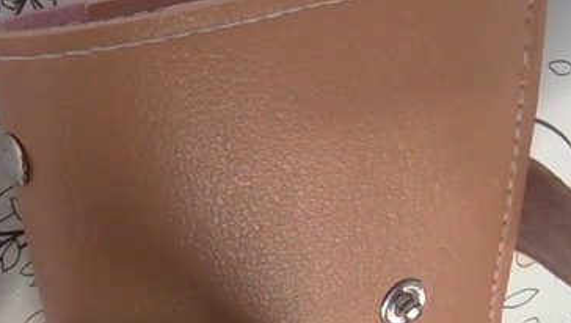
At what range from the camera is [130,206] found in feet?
0.27

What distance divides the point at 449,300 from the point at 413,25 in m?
0.05

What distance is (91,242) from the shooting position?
0.276ft

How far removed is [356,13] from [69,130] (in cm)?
3.9

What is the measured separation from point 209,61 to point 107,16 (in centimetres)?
2.0

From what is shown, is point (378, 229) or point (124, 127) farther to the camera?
point (378, 229)

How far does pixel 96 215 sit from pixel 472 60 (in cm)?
5.7

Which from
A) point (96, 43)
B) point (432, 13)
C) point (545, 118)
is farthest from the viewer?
point (545, 118)

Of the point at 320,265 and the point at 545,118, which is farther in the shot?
the point at 545,118

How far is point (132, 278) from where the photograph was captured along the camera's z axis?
87 mm

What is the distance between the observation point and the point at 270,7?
3.26 inches

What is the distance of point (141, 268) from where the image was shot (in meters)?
0.09

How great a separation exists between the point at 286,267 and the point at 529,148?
0.05m

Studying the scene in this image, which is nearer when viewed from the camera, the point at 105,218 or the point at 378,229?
the point at 105,218

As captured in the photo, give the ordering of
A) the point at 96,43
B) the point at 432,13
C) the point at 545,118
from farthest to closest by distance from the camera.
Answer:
the point at 545,118 > the point at 432,13 > the point at 96,43

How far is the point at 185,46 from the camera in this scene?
79 mm

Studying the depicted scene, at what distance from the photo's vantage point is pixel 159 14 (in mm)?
77

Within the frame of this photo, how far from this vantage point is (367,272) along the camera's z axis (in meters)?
0.10

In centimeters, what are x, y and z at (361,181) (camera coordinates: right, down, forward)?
(1.0, 0.3, 9.8)

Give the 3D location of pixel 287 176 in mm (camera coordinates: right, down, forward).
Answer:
(0, 2, 92)

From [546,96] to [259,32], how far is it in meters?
0.08

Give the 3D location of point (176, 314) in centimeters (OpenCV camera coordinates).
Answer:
(-1.5, 2.1, 9.1)

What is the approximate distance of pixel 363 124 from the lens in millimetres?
95
